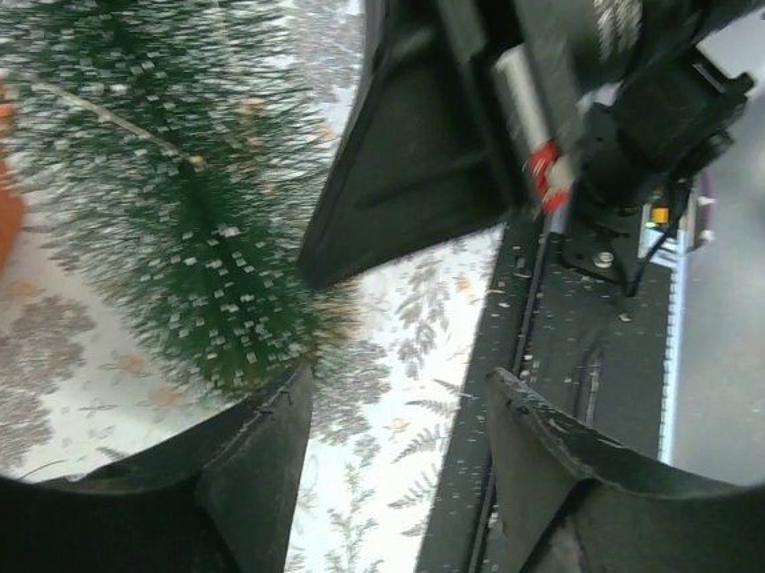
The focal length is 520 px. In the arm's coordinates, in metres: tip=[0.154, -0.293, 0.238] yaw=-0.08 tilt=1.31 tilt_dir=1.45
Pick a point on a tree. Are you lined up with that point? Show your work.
Tree: pixel (136, 128)
Where the gripper would land, going straight down: (341, 479)
Gap right in the picture ≈ -0.090 m
Gap up in the picture ≈ 0.084 m
Picture right, in the arm's axes = (cos(yaw), sin(yaw)) = (cos(-0.08), sin(-0.08)) = (0.997, -0.080)
Picture up, in the arm's axes = (-sin(yaw), cos(yaw)) = (0.080, 0.997)
Move = gap right × picture right + gap up × picture up = -0.090 × (0.997, -0.080) + 0.084 × (0.080, 0.997) = (-0.083, 0.091) m
Target = tip + move = (0.154, -0.293) + (-0.083, 0.091) = (0.071, -0.202) m
Distance to move = √((-0.083)² + 0.091²) = 0.123 m
Lined up (within 0.02 m)? 0.123 ≥ 0.02, so no
